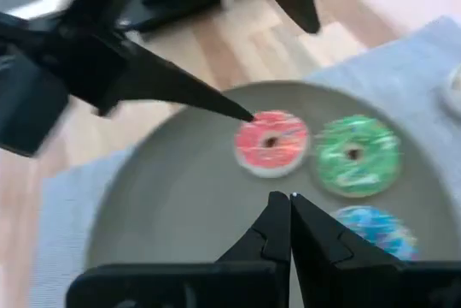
Seen from the camera, the green donut located at 358,155 lies at a depth of 0.160 m.
The green donut located at 358,155 has a width of 0.047 m.
The camera is separated from the grey round plate located at 184,202 by 0.182 m.
